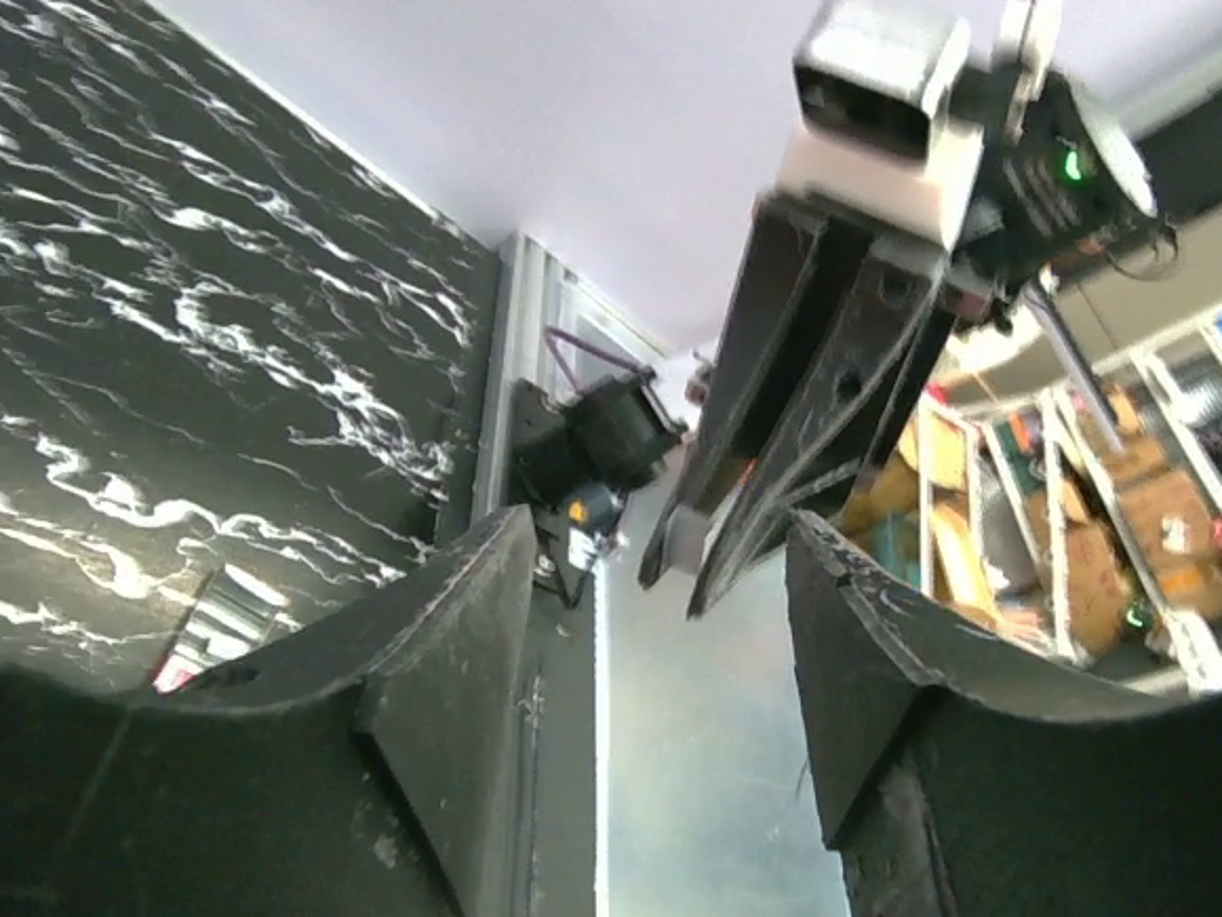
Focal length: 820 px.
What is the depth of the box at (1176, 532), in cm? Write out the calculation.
True span ≈ 35.4 cm
Edges: (1149, 479), (1192, 564)
Span in the image = √((1192 - 1149)² + (564 - 479)²) = 95 px
Distance = focal length × true span / span in the image = 820 × 35.4 / 95 = 305.6 cm
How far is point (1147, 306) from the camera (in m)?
3.43
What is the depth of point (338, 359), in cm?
60.4
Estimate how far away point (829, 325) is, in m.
0.26
